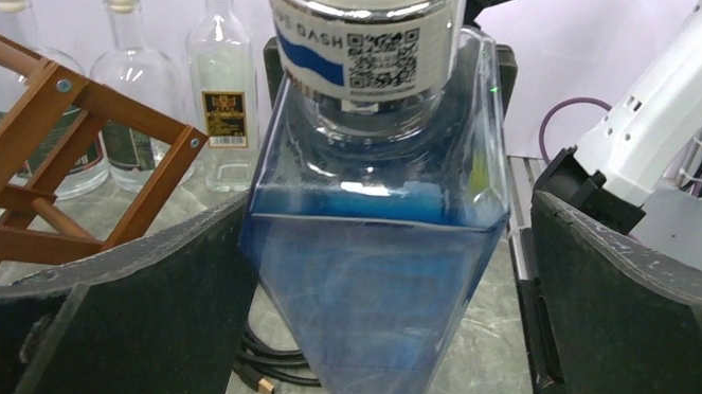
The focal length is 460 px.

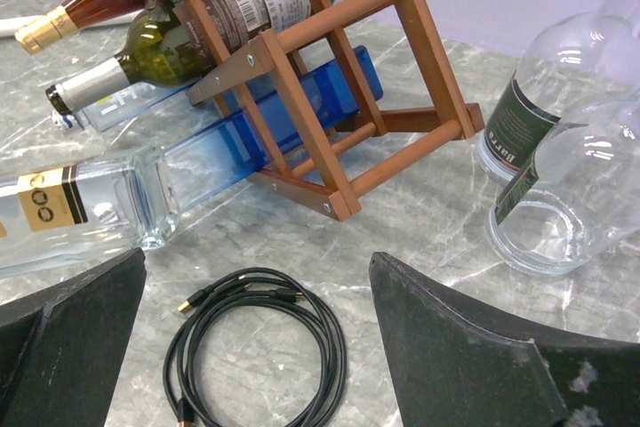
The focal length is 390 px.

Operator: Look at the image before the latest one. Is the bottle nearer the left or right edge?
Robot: left
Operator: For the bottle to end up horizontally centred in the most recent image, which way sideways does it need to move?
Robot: right
